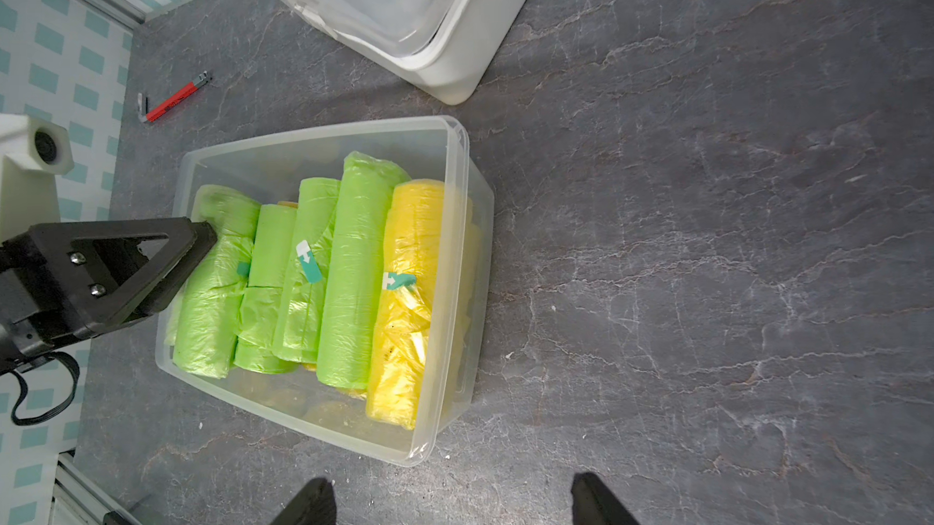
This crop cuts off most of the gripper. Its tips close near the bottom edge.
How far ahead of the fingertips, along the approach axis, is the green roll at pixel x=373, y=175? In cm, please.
Roughly 18.4 cm ahead of the tips.

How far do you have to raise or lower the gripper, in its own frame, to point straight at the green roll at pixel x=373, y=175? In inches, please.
Shift 2.0 in up.

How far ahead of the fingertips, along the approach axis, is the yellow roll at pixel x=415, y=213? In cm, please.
Roughly 15.2 cm ahead of the tips.

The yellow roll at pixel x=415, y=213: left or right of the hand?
Left, I think.

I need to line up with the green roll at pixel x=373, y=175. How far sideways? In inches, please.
2.1 in to the left, roughly.

